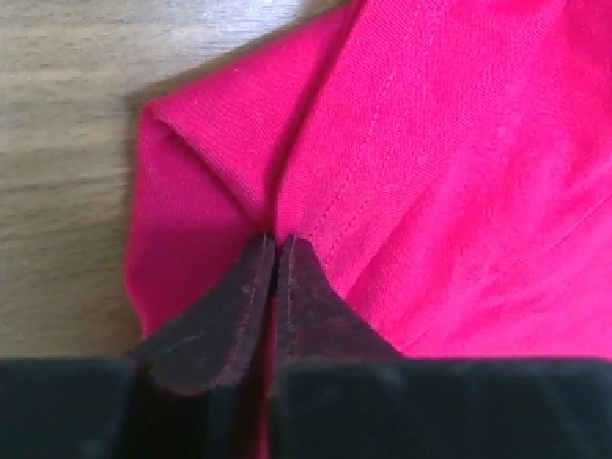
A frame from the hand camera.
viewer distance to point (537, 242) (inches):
7.3
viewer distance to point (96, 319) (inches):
5.6
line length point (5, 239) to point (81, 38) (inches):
1.8
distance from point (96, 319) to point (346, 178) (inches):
2.6
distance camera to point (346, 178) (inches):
5.7
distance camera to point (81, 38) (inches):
4.7
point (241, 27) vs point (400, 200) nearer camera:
point (241, 27)
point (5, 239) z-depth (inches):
5.0
